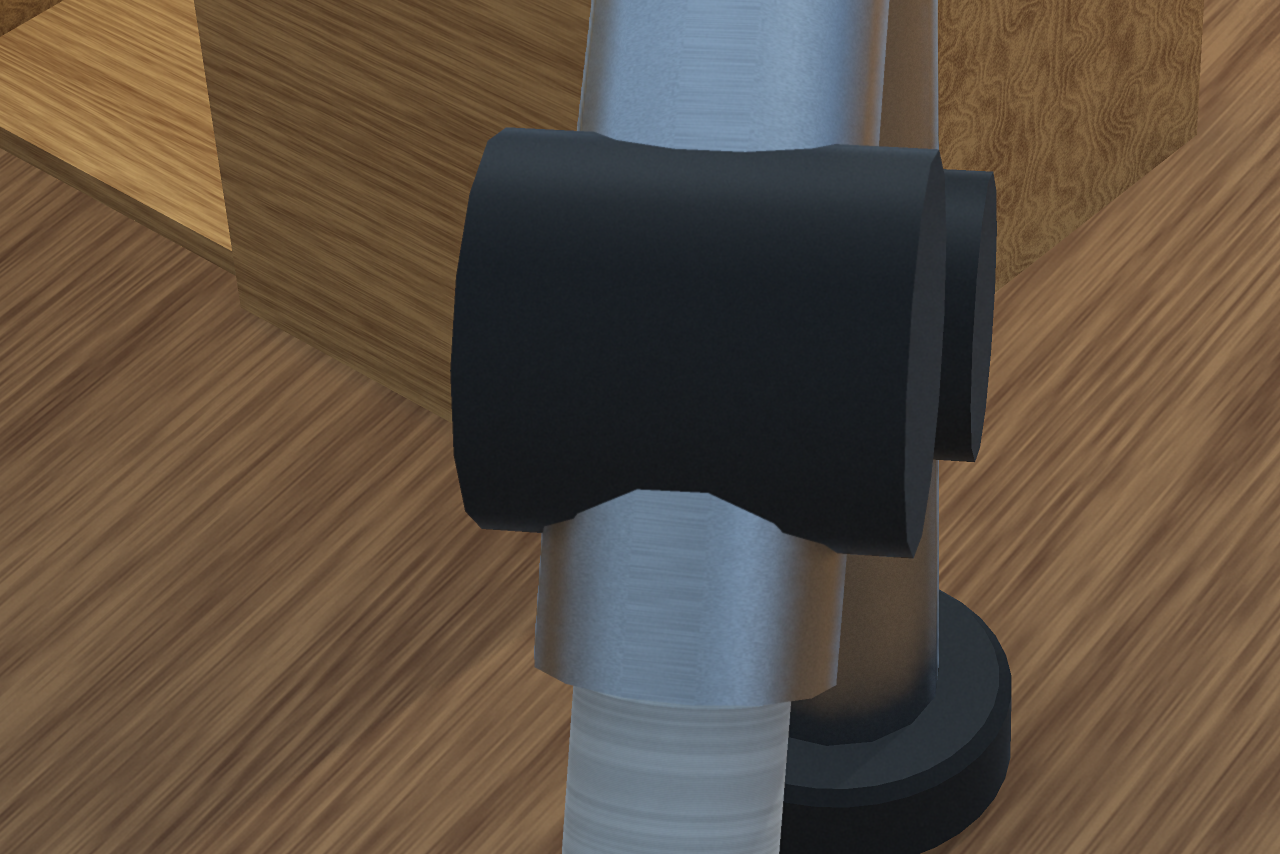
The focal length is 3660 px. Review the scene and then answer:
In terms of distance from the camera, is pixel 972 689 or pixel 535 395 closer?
pixel 535 395

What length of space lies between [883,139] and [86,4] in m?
0.627

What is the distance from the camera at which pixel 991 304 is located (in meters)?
1.092

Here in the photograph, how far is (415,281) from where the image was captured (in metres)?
1.291

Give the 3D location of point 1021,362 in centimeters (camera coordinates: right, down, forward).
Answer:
(13.9, -2.4, 133.7)

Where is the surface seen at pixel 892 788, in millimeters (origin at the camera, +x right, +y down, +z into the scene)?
(78, 111, 1125)

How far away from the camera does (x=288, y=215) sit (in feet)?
4.351

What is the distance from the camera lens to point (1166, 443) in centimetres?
129.8

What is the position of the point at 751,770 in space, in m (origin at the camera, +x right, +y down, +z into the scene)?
(0.023, 0.071, 0.760)

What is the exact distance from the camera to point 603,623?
2.446 feet

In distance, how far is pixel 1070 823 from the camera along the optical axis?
1156mm

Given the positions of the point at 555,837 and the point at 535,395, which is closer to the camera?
the point at 535,395

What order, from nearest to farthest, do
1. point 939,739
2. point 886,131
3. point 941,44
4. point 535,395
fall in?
point 535,395 → point 886,131 → point 939,739 → point 941,44

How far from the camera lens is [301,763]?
47.07 inches

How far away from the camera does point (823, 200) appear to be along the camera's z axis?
0.728 metres

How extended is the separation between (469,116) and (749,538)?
50.1cm

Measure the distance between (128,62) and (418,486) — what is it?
0.294 m

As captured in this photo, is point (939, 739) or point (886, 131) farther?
point (939, 739)

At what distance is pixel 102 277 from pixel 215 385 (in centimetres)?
8.6

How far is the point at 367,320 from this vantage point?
4.351ft

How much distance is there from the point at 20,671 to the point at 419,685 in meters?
0.137

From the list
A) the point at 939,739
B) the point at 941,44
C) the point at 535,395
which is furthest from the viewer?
the point at 941,44

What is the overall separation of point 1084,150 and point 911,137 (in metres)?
0.388
